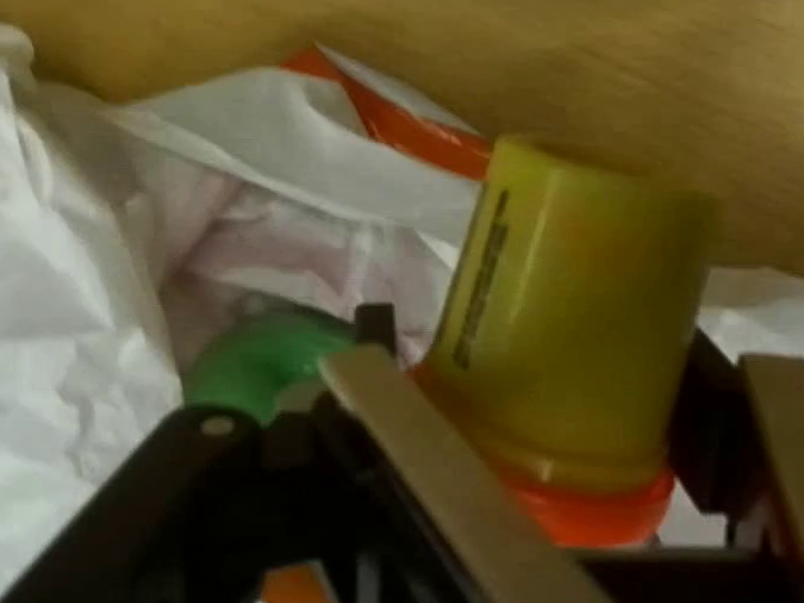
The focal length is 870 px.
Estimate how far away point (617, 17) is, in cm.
24.7
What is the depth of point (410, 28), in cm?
26.9
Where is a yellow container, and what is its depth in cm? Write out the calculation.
Pixel: (583, 325)
Edge pixels: (442, 312), (679, 383)
Apparent size = sqrt((679 - 442)^2 + (383 - 312)^2) = 247 px
Real size ≈ 3.9 cm
Depth = focal length * real size / apparent size = 870 * 3.9 / 247 = 13.7 cm
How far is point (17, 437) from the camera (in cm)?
28.2
